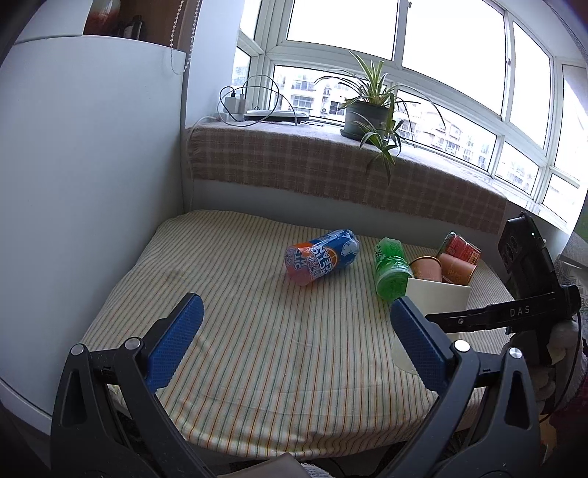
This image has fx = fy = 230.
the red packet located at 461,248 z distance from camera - 401 mm
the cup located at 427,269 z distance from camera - 347 mm
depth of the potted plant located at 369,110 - 511 mm
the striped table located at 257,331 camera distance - 286 mm
